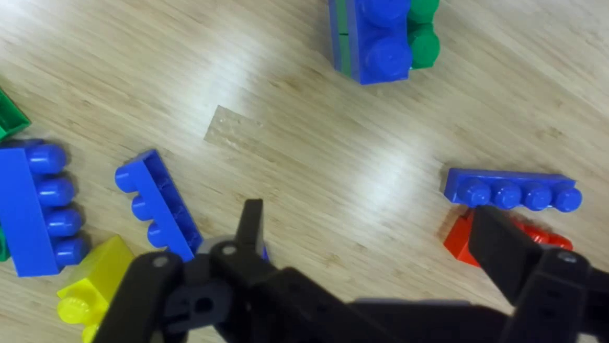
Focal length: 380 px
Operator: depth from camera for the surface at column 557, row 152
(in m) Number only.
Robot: 0.405
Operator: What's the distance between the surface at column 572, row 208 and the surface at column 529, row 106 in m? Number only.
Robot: 0.109
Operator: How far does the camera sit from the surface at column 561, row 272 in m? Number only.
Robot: 0.108
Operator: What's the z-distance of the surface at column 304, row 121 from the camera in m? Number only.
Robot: 0.370
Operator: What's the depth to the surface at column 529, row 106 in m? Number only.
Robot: 0.385
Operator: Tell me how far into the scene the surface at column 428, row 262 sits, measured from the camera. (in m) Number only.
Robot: 0.438
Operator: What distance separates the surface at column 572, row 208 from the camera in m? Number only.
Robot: 0.385
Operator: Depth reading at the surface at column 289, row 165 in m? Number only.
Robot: 0.384
